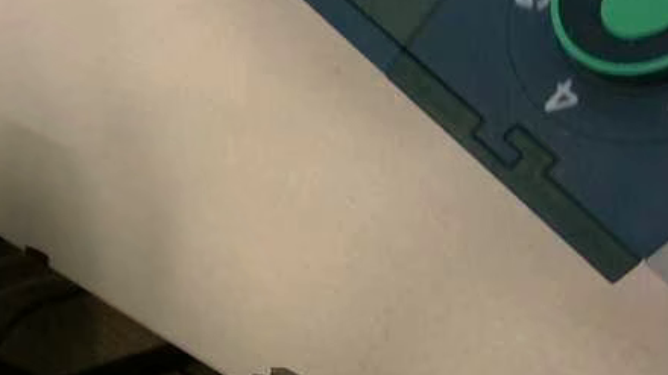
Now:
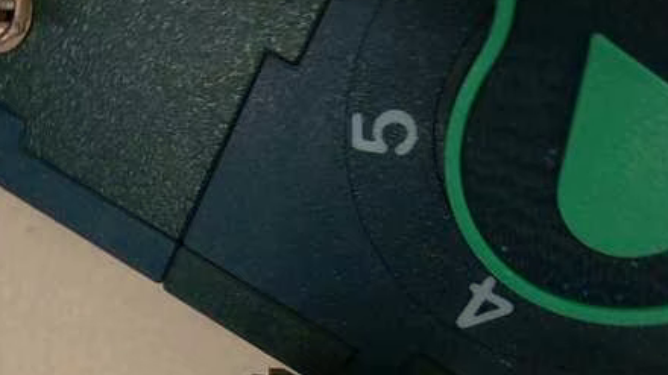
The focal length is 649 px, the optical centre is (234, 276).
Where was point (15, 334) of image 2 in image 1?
[305, 161]
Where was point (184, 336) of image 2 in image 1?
[445, 159]
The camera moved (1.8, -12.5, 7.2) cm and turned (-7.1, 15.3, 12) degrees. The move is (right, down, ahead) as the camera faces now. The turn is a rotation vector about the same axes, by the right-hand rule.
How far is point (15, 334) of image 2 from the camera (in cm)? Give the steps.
Match in image 1: (305, 161)
Lens distortion: small
With the camera's turn undone = (305, 161) rotated by (7.1, -15.3, -12) degrees = (96, 80)
Disparity in y = 80 - 334 = -254 px
Pixels from centre = 80 - 276 = -196 px
Depth = (focal length * move down - pixels from centre * move ahead) / disparity = (649 * (-12.5) - (-196) * 7.2) / (-254) = (-8112.5 - (-1411.2)) / (-254) = -6701.3 / (-254) = 26.4 cm
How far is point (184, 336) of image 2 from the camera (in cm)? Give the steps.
Match in image 1: (445, 159)
Lens distortion: small
With the camera's turn undone = (445, 159) rotated by (7.1, -15.3, -12) degrees = (233, 57)
Disparity in y = 57 - 336 = -279 px
Pixels from centre = 57 - 276 = -219 px
Depth = (focal length * move down - pixels from centre * move ahead) / disparity = (649 * (-12.5) - (-219) * 7.2) / (-279) = (-8112.5 - (-1576.8)) / (-279) = -6535.7 / (-279) = 23.4 cm
